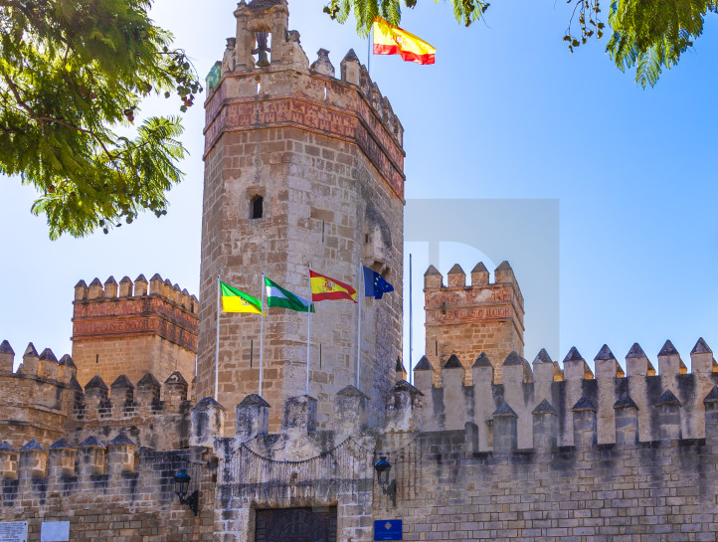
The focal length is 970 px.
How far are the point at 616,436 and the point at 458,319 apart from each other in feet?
40.7

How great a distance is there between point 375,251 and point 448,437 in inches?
239

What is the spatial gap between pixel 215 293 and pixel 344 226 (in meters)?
2.73

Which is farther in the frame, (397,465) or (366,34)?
(397,465)

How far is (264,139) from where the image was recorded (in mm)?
18587

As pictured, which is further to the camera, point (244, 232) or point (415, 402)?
point (244, 232)

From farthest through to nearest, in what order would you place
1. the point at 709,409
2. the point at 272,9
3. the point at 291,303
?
the point at 272,9
the point at 291,303
the point at 709,409

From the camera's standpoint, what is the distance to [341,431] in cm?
1426

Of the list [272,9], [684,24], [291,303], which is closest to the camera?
[684,24]

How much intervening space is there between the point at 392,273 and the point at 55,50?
1310cm

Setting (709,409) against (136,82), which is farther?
(709,409)

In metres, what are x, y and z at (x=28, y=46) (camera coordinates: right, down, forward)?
(-2.46, -1.68, 7.52)

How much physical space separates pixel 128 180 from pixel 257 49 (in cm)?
1206

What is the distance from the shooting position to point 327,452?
1424 cm

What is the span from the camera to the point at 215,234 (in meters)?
18.5

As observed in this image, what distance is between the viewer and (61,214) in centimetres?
816

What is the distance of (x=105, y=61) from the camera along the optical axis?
269 inches

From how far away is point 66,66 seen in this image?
7588mm

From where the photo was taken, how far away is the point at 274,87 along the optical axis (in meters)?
18.8

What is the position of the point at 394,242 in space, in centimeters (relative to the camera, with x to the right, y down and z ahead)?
(76, -61, 2070)

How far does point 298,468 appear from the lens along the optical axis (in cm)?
1431

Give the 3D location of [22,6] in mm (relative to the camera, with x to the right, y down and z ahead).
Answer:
(-2374, -1870, 7142)

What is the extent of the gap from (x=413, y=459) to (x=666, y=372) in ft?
22.3
